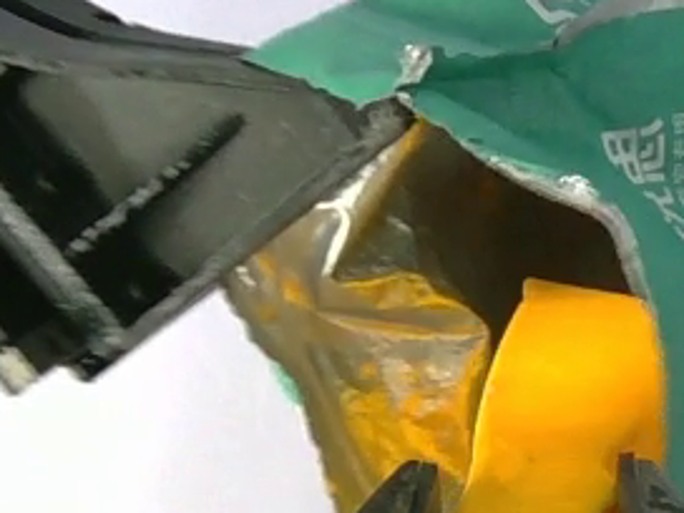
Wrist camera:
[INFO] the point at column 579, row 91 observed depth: 7.3 inches
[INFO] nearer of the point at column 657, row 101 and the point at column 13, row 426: The point at column 657, row 101
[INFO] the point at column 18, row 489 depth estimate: 29.5 inches
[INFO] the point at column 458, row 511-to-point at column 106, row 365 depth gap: 4.9 inches
